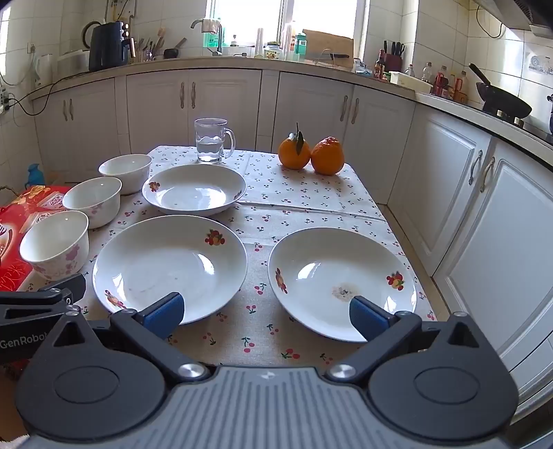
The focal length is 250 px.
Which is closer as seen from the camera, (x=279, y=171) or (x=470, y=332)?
(x=470, y=332)

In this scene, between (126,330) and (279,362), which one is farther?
(279,362)

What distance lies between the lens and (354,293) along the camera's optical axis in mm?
297

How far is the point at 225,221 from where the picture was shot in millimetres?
400

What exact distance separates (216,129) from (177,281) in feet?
1.302

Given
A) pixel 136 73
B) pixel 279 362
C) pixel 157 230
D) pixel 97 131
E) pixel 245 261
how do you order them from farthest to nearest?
pixel 97 131 → pixel 136 73 → pixel 157 230 → pixel 245 261 → pixel 279 362

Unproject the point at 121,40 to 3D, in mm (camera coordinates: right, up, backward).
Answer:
(-840, 1136, -968)

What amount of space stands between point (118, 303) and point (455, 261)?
3.628 ft

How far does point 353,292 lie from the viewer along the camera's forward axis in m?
0.299

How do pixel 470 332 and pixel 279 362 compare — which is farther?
pixel 279 362

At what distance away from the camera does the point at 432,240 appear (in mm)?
1005

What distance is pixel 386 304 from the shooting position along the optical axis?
0.928ft

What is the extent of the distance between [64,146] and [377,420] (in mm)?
1979

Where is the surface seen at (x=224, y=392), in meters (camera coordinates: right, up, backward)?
(-0.009, -0.034, -0.048)

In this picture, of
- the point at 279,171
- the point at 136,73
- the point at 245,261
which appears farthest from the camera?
the point at 136,73

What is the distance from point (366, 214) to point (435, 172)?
817 mm

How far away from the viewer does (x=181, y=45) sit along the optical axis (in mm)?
1328

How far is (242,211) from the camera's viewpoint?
43.1 centimetres

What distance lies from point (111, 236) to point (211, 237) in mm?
164

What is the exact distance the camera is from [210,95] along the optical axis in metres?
1.158

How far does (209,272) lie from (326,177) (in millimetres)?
410

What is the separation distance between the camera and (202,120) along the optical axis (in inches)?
22.57

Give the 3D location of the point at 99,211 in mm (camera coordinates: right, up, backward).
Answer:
(-251, 39, -325)
